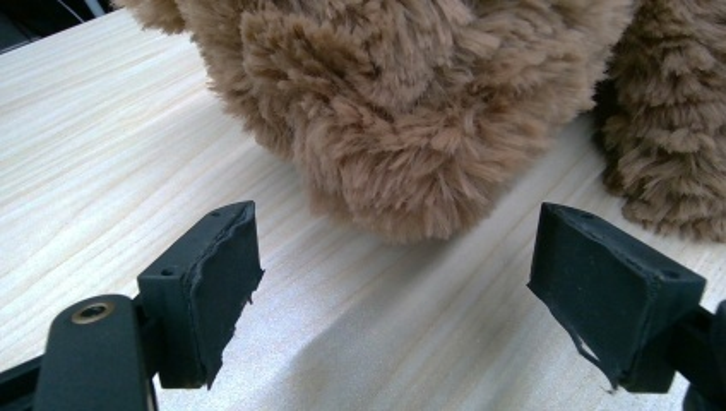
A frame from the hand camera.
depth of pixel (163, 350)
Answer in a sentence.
Along the camera's viewing axis, pixel (163, 350) is 0.063 meters out.
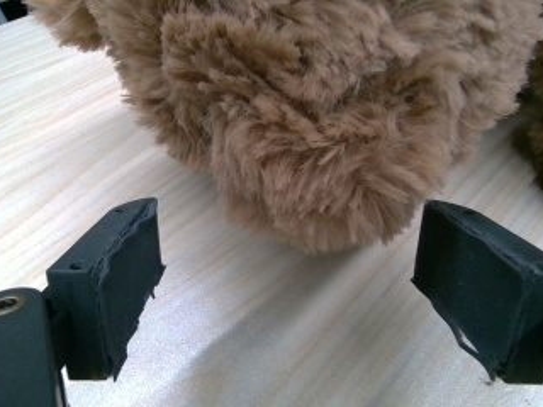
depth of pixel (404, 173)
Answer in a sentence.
Along the camera's viewing axis, pixel (404, 173) is 0.079 meters out.
